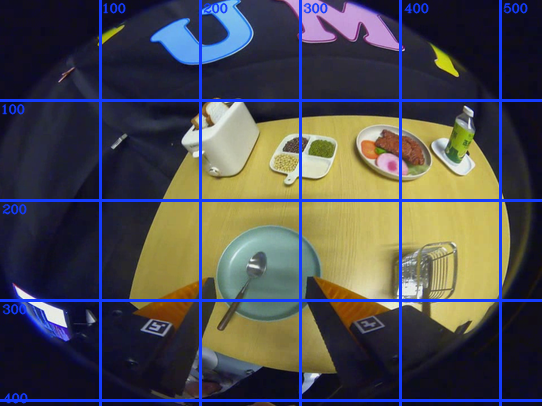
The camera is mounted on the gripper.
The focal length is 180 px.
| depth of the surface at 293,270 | 12.3 in |
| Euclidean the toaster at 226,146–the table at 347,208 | 13.0 in |
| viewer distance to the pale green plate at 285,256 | 13.1 in |
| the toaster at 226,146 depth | 17.1 in |
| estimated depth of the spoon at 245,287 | 12.3 in |
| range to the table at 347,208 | 14.0 in |
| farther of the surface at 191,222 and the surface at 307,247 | The surface at 191,222 |
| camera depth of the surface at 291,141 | 20.3 in |
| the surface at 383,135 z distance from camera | 16.2 in |
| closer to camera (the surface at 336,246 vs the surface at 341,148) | The surface at 336,246 |
